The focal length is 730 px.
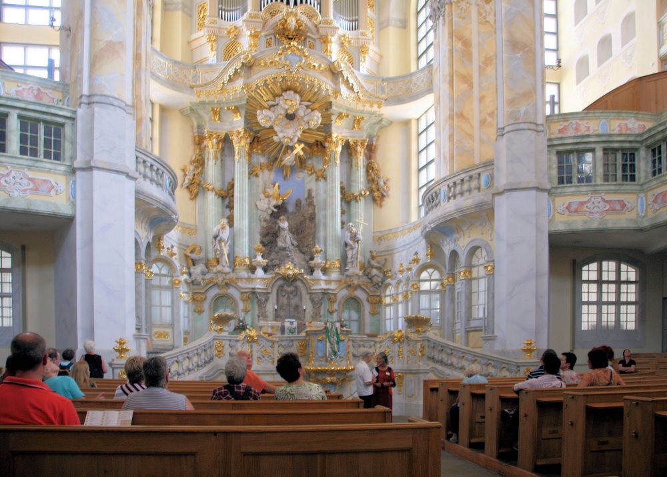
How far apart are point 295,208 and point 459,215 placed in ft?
34.7

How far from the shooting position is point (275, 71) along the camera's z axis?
27281mm

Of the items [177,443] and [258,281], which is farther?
[258,281]

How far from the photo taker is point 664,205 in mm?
16734

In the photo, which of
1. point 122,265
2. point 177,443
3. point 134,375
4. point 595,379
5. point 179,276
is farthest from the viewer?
point 179,276

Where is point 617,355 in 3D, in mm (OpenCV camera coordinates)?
(7724, 3187, 19781)

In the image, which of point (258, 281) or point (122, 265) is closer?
point (122, 265)

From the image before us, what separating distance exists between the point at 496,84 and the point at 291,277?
11607 mm

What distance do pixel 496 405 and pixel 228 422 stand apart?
432 cm

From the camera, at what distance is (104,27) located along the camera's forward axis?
53.4 feet

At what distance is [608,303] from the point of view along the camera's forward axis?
20.3 m

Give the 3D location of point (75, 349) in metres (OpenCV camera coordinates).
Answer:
(-5.38, 2.32, 15.17)

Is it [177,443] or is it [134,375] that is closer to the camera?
[177,443]

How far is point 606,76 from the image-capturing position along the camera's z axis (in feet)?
76.7

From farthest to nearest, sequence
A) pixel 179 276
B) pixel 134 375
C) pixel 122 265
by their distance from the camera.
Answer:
pixel 179 276 > pixel 122 265 > pixel 134 375

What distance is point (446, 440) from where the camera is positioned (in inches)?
417

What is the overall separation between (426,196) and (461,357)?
23.4ft

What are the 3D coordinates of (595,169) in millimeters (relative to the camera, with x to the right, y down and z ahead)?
(6479, -1717, 18031)

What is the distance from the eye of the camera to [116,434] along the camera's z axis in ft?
13.0

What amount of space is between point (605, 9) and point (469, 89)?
206 inches

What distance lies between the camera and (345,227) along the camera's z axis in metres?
29.2

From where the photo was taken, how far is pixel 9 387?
3979mm

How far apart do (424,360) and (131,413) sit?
44.4ft
